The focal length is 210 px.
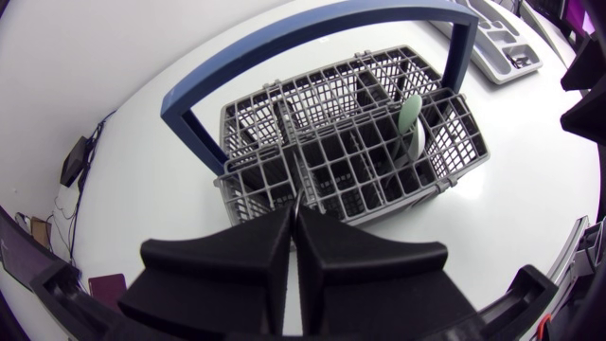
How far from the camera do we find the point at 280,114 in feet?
0.652

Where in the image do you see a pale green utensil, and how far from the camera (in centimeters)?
[409, 113], 13.7 centimeters

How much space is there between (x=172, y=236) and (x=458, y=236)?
16.71 inches

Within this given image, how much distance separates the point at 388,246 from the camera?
0.175 ft

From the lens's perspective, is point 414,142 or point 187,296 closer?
point 187,296

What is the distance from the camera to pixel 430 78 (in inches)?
6.70

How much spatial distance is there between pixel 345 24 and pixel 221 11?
599 mm

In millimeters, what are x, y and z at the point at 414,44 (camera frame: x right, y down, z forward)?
(242, -221, 342)

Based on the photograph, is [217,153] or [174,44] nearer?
[217,153]

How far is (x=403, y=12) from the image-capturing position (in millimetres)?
78

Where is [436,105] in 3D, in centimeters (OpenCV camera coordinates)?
(12.2, -4.2, 15.2)

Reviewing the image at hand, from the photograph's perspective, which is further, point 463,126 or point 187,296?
point 463,126

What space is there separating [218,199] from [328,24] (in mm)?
291

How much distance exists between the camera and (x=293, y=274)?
23.5 cm

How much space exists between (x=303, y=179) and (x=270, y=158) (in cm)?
3.0

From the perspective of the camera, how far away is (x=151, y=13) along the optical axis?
40.2cm

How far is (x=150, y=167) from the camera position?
0.384 meters

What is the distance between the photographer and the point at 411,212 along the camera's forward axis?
23.0 cm
